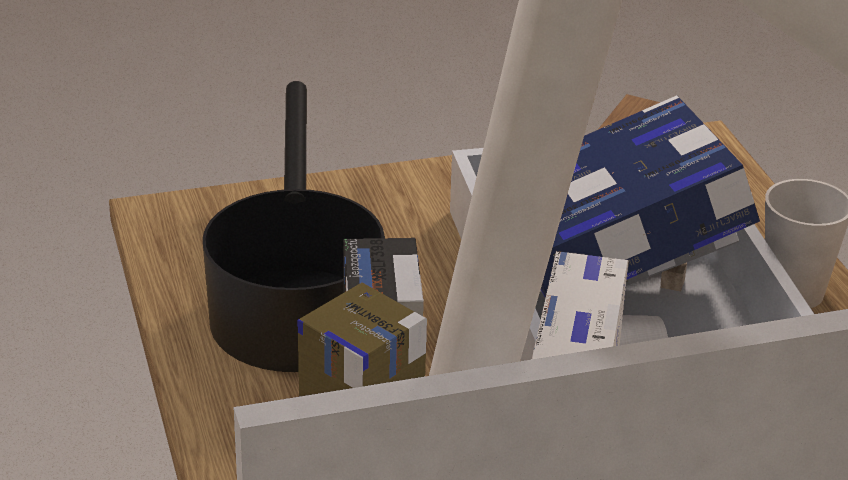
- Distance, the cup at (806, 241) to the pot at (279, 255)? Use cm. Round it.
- It's about 51 cm.
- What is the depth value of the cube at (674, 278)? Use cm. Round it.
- About 175 cm.
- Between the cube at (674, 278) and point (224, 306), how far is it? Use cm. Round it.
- Looks like 45 cm.
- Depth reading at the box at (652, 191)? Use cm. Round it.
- Looks like 159 cm.
